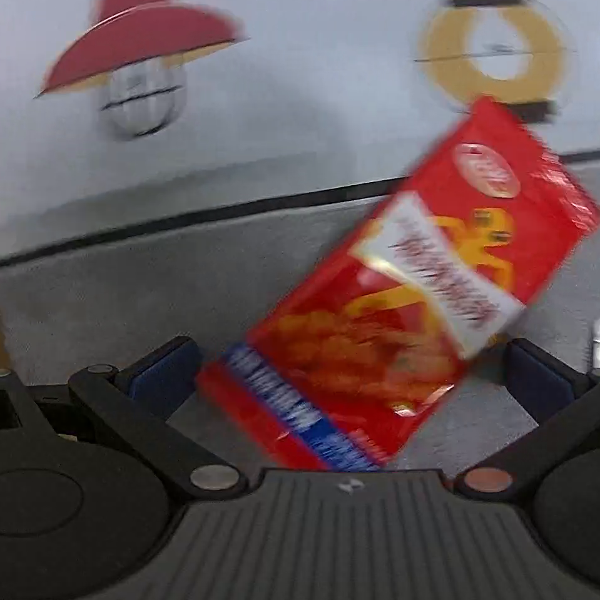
Distance of the red snack packet located at x=351, y=363 from the lens?
Answer:
5.4 in
Give your best guess for how wide the red snack packet located at x=351, y=363 is.
Answer:
2.2 in
